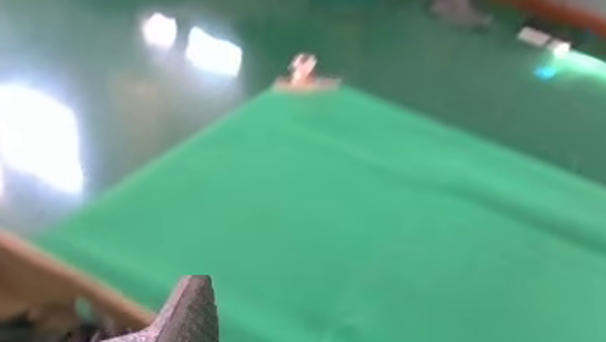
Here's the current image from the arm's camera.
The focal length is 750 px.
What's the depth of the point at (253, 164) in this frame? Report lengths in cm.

about 74.9 cm

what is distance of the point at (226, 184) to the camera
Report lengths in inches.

about 28.3 in

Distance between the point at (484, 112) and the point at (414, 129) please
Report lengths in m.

about 1.879 m

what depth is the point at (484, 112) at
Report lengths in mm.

about 2622 mm

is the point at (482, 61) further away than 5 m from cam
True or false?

false

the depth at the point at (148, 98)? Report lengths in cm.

about 258.6 cm

